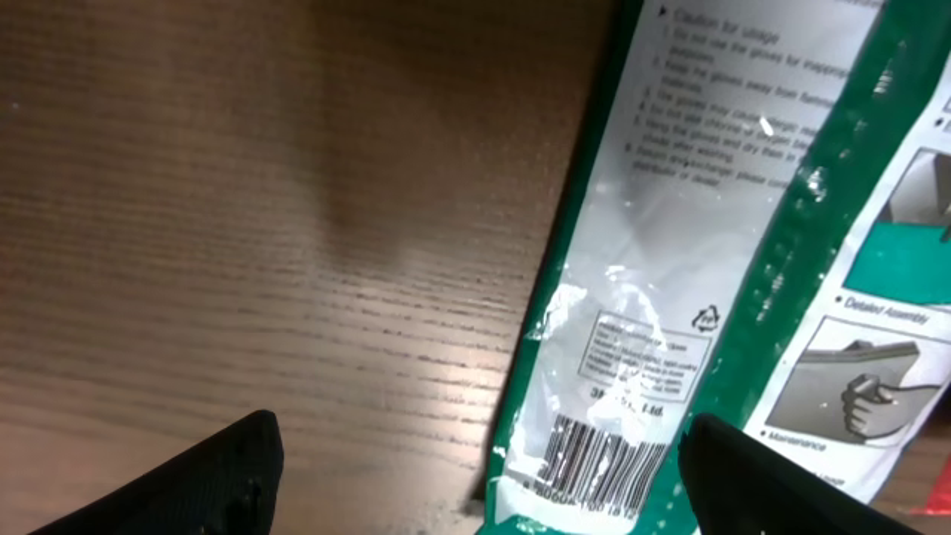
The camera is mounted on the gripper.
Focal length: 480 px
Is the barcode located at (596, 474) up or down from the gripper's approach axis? down
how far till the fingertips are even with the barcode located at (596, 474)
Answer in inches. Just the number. 1.5
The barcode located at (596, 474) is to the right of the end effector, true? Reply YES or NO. YES
